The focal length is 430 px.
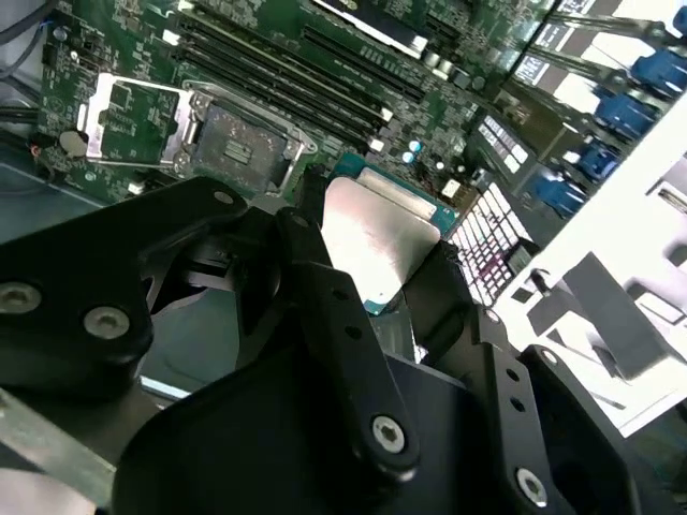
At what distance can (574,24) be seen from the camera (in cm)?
23.0

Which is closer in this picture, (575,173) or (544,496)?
(544,496)

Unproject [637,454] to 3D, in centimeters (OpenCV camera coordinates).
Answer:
(6.1, 4.1, 8.7)

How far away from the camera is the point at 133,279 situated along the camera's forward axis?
0.071 metres

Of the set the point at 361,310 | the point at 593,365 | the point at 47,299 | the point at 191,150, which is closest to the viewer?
the point at 47,299

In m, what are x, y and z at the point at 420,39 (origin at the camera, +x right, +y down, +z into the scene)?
(0.040, -0.110, 0.215)

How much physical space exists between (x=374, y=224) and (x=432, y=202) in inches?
0.81

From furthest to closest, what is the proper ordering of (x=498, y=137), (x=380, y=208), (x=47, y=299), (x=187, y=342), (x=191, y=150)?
(x=191, y=150), (x=187, y=342), (x=498, y=137), (x=380, y=208), (x=47, y=299)

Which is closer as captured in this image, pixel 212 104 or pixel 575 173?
pixel 575 173

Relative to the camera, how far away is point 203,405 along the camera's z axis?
61 mm

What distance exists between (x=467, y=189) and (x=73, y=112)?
0.963 feet

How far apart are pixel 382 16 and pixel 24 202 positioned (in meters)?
0.283

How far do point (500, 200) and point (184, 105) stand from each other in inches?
8.68

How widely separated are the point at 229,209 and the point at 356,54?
21.8 cm

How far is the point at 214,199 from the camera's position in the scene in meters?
0.103

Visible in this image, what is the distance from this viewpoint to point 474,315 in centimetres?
11.8

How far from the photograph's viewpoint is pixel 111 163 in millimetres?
330

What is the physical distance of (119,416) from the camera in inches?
2.40

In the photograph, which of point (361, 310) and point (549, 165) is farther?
point (549, 165)

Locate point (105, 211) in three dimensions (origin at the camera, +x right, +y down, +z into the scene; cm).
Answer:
(-4.6, -0.8, 8.2)

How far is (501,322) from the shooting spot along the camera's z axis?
12.1 cm

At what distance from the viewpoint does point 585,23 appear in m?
0.219

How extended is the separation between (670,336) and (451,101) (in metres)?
0.337
